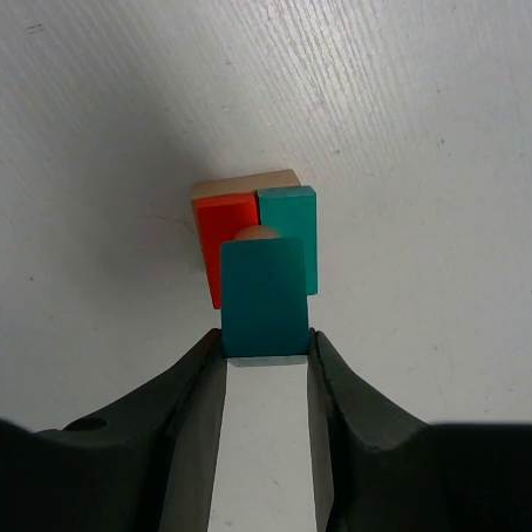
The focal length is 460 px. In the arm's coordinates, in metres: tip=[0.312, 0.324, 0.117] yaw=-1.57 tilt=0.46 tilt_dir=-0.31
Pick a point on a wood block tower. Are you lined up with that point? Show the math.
Wood block tower: pixel (246, 211)
Where the gripper would land: (267, 339)
Error right in the picture: about -0.002 m
Error up in the picture: about 0.024 m
Picture right, in the arm's axes = (cos(yaw), sin(yaw)) = (cos(-1.57), sin(-1.57)) = (0.001, -1.000)
Picture up, in the arm's axes = (-sin(yaw), cos(yaw)) = (1.000, 0.001)
Move = error right * picture right + error up * picture up = -0.002 * (0.001, -1.000) + 0.024 * (1.000, 0.001) = (0.024, 0.002) m
Target = tip + move = (0.312, 0.324) + (0.024, 0.002) = (0.336, 0.326) m
Distance to move = sqrt(0.024^2 + 0.002^2) = 0.024 m
Lined up (within 0.02 m)? 0.024 >= 0.02, so no
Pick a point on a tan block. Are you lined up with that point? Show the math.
Tan block: pixel (246, 181)
Where the gripper would land: (267, 339)
Error right in the picture: about 0.000 m
Error up in the picture: about 0.031 m
Picture right, in the arm's axes = (cos(yaw), sin(yaw)) = (cos(-1.57), sin(-1.57)) = (0.001, -1.000)
Picture up, in the arm's axes = (-sin(yaw), cos(yaw)) = (1.000, 0.001)
Move = error right * picture right + error up * picture up = 0.000 * (0.001, -1.000) + 0.031 * (1.000, 0.001) = (0.031, 0.000) m
Target = tip + move = (0.312, 0.324) + (0.031, 0.000) = (0.343, 0.324) m
Distance to move = sqrt(0.031^2 + 0.000^2) = 0.031 m
Lined up (within 0.02 m)? 0.031 >= 0.02, so no
